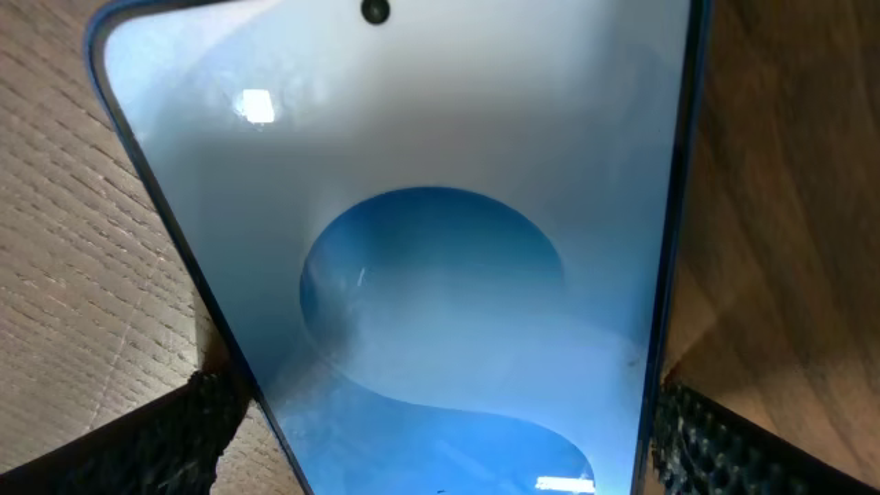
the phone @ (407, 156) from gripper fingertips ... 57 millimeters
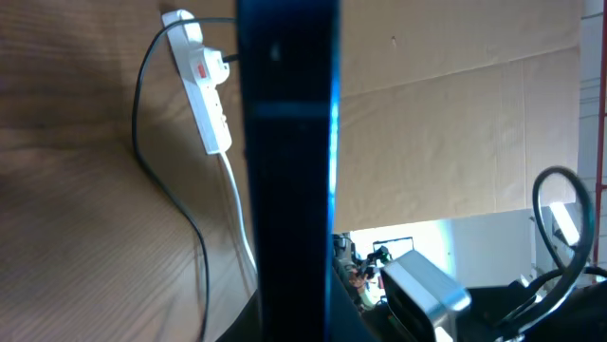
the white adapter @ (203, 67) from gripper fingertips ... 399 millimeters
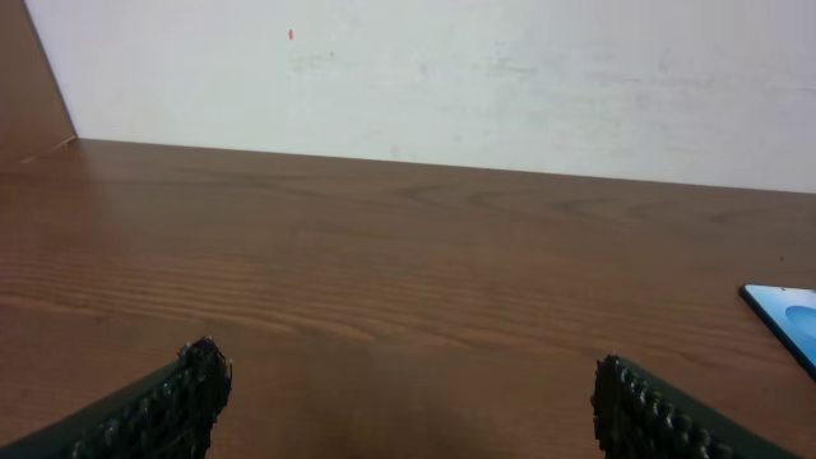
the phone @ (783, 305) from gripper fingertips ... 435 millimeters
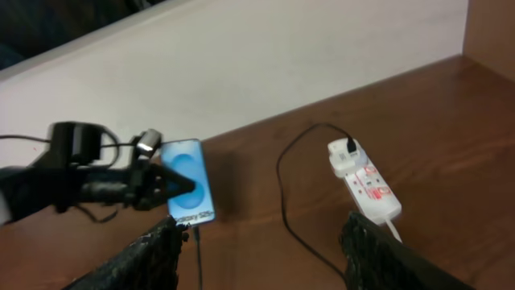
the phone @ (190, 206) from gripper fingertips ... 353 millimeters
